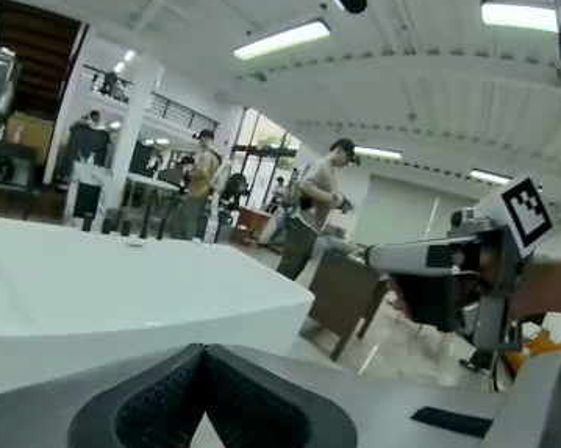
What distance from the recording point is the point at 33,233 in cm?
58.9

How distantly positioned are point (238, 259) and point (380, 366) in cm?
166.0

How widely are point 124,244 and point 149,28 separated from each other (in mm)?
3352

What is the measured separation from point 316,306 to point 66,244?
180.5 centimetres

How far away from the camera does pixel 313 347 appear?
1.902 metres

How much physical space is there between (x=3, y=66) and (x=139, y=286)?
3516mm

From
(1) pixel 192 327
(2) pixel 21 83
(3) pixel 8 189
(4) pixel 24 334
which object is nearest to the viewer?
(4) pixel 24 334

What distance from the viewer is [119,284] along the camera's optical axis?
1.952ft

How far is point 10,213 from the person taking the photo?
1557 mm

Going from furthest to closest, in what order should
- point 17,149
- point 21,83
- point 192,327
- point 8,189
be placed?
point 21,83
point 8,189
point 17,149
point 192,327

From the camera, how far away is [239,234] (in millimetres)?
4948

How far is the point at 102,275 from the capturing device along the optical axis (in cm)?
59.1

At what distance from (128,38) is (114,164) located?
183.3 cm

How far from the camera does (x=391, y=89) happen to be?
120.32 inches

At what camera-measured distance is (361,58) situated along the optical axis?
2562 mm

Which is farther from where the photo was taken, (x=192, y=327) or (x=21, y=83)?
(x=21, y=83)

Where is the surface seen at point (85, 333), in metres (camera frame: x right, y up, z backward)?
(-0.381, -0.233, -0.343)

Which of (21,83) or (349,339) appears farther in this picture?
(21,83)

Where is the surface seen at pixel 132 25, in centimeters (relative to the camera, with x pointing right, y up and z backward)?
(-173.9, 276.0, -221.1)

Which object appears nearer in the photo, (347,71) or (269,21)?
(269,21)

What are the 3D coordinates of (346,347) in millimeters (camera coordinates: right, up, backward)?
(656, -1117, -2132)

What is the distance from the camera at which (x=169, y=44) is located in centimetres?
277.4

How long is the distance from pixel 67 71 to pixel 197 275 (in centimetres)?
426.5
